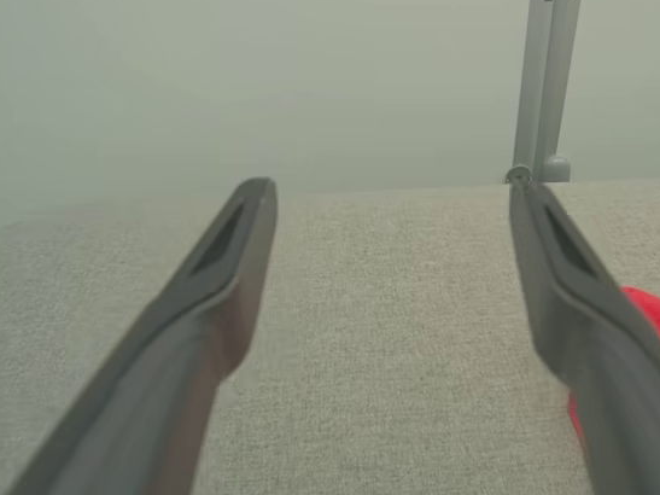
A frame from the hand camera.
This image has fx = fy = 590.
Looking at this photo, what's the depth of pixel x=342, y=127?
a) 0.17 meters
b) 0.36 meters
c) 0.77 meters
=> c
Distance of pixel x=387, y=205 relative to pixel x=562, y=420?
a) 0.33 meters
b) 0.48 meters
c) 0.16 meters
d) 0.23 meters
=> d
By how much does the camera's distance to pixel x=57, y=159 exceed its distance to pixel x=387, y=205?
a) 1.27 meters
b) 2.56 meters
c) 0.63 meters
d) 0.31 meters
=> d
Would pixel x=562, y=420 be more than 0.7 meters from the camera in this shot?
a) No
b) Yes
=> a
